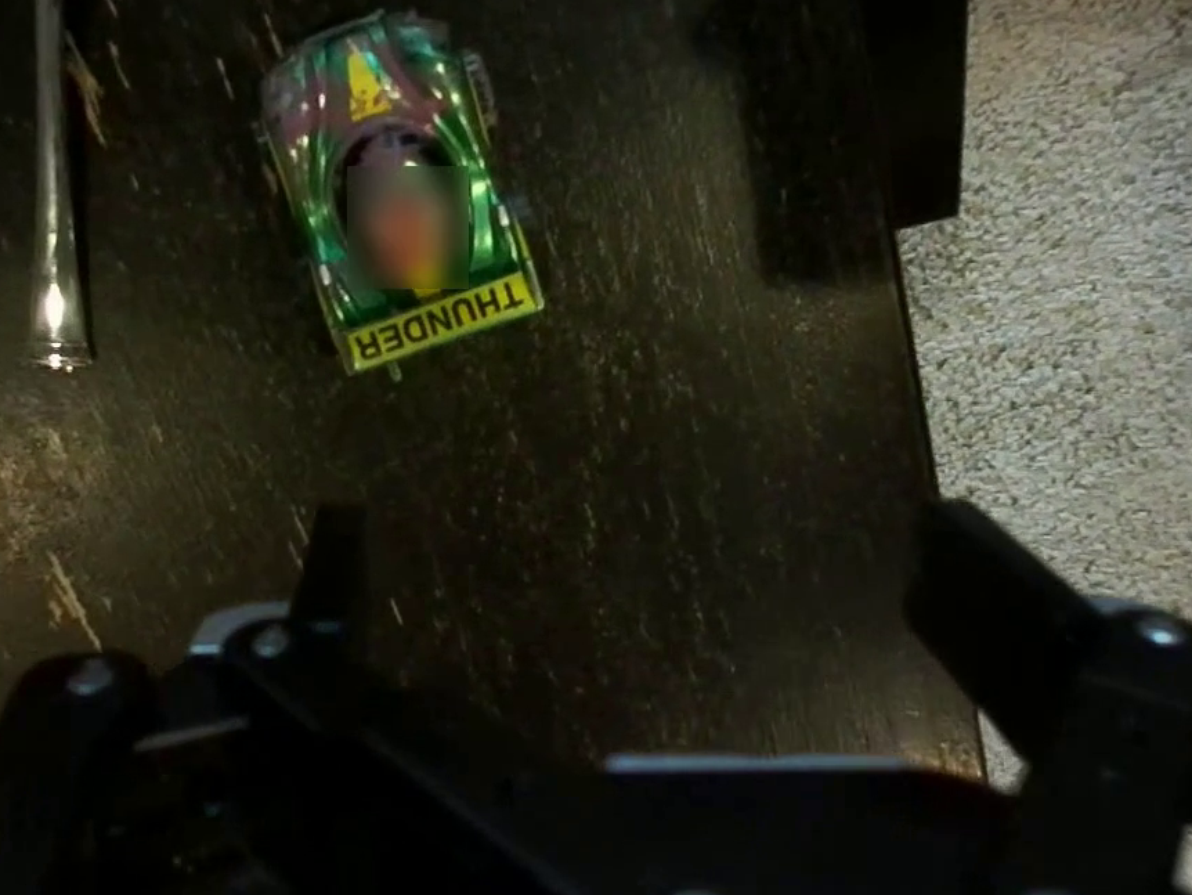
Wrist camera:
How far should the jaws open to grab the toy car located at (375, 96)? Roughly is fine. Reply in plain English. 5 cm or so.
What length does the toy car located at (375, 96) have? Roughly is fine. Reply in plain English. 8 cm.
Which object, the metal handle located at (56, 314) or the toy car located at (375, 96), has more distance to the camera? Reply in plain English. The metal handle is farther.
